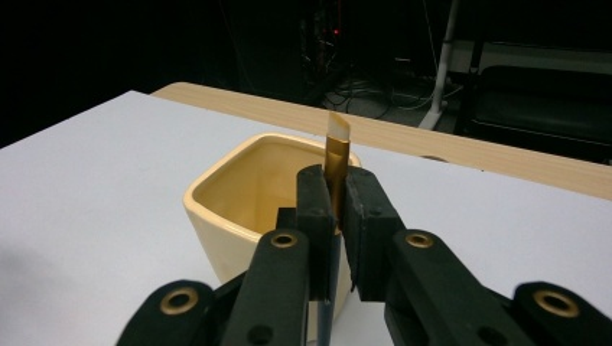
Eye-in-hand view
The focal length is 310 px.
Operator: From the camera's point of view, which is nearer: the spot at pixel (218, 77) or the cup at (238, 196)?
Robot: cup at (238, 196)
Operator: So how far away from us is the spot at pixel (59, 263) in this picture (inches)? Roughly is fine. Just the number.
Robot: 11
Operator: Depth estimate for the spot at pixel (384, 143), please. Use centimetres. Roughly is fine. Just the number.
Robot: 43
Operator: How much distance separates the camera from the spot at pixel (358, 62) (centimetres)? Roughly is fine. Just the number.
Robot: 201
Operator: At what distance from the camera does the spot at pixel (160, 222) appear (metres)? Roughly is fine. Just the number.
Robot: 0.31
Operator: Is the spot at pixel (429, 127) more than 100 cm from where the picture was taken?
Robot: yep
